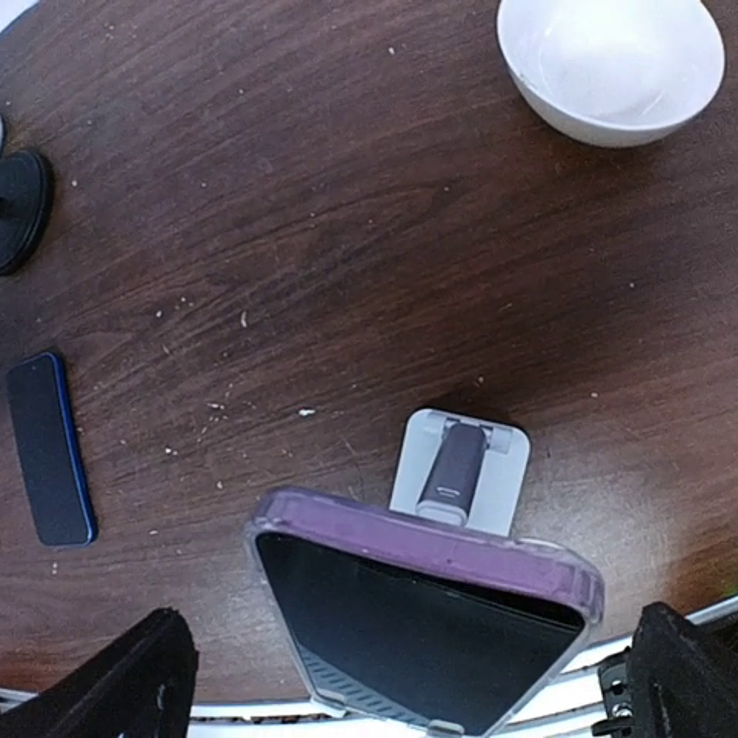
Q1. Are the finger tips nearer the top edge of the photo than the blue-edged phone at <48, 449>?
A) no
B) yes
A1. A

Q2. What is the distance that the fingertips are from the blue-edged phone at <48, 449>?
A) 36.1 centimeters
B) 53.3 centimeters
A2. A

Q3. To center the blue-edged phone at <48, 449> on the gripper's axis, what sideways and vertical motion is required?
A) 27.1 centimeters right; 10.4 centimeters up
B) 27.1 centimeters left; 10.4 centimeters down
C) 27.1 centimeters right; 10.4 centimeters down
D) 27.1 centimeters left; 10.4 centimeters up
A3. B

